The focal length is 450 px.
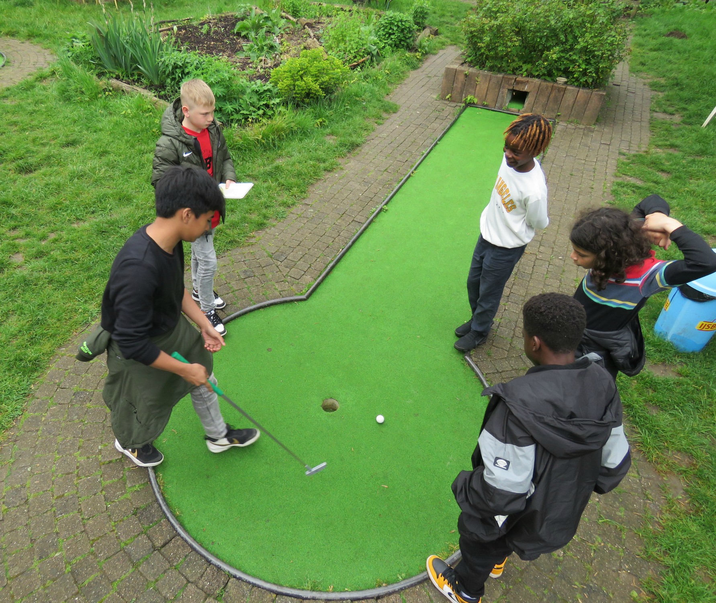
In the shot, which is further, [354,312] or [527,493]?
[354,312]

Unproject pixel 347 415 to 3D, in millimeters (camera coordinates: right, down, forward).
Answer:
(-76, 818, 3217)

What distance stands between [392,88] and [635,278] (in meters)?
7.05

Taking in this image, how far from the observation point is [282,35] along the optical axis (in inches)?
360

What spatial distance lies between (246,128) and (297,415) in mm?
4592

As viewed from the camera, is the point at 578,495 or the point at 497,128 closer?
the point at 578,495

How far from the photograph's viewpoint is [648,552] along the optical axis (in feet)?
8.54

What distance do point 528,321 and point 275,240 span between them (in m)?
3.33

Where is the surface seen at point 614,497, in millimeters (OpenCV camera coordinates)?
(1641, 1251, 2861)

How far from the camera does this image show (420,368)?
3.60 m

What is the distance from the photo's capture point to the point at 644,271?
2.35 metres

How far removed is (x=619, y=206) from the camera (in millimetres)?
5465

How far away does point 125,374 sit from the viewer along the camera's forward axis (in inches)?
91.3

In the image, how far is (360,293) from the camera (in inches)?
166

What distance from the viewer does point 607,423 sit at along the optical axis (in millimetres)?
1641

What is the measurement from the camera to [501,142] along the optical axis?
265 inches

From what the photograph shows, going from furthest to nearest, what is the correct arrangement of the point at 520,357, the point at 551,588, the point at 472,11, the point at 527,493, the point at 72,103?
1. the point at 472,11
2. the point at 72,103
3. the point at 520,357
4. the point at 551,588
5. the point at 527,493

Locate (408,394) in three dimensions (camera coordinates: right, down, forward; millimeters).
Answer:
(385, 704, 3391)

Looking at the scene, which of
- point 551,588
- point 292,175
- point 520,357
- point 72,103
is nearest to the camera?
point 551,588

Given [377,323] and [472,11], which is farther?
[472,11]

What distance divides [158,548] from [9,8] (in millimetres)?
12681

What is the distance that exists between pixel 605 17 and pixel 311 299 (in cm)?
676

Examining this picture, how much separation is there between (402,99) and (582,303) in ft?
21.0
